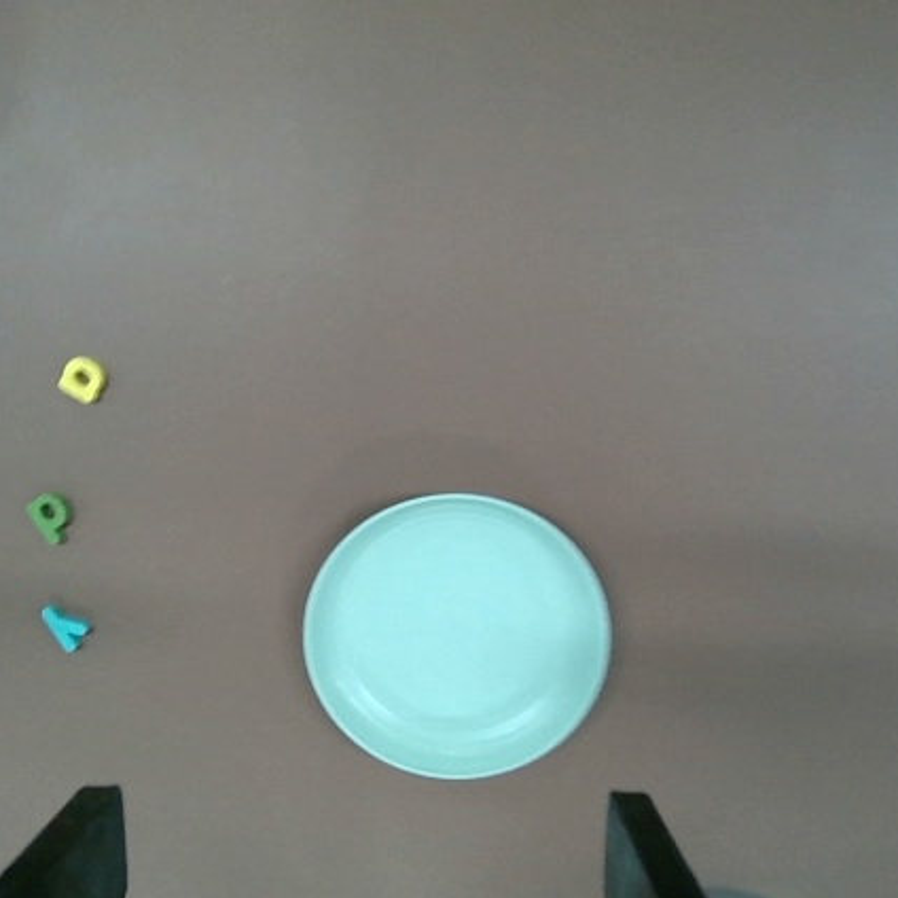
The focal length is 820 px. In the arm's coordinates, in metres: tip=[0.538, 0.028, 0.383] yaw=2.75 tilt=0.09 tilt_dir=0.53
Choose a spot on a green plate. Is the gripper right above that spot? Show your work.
Green plate: at (458, 636)
Spot straight below the gripper: (435, 498)
Error right in the picture ≈ 0.014 m
Error up in the picture ≈ -0.099 m
Picture right, in the arm's axes = (cos(yaw), sin(yaw)) = (cos(2.75), sin(2.75)) = (-0.924, 0.382)
Picture up, in the arm's axes = (-sin(yaw), cos(yaw)) = (-0.382, -0.924)
Move = error right · picture right + error up · picture up = 0.014 · (-0.924, 0.382) + (-0.099) · (-0.382, -0.924) = (0.025, 0.097) m
Target = tip + move = (0.538, 0.028) + (0.025, 0.097) = (0.563, 0.125) m
Length of the move = √(0.025² + 0.097²) = 0.100 m
Lined up (within 0.02 m)? 0.100 ≥ 0.02, so no
